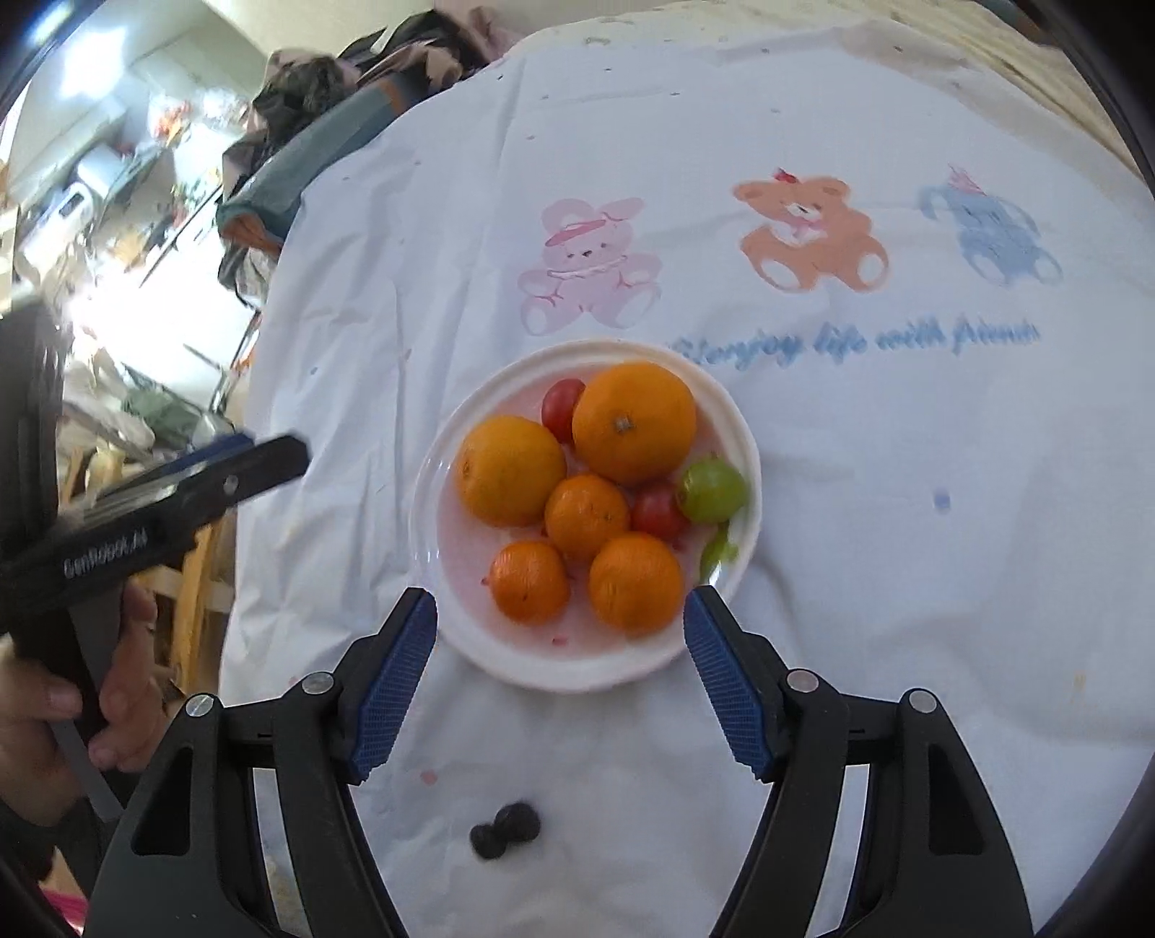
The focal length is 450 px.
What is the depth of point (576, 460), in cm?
23.9
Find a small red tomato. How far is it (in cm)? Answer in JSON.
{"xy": [559, 402], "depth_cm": 24.8}
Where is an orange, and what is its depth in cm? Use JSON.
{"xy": [635, 415], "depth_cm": 19.9}
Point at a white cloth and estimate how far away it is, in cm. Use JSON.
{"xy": [880, 571], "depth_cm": 16.1}
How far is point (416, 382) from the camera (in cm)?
32.7
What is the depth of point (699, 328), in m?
0.25
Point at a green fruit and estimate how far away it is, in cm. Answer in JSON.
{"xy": [712, 493], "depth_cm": 18.4}
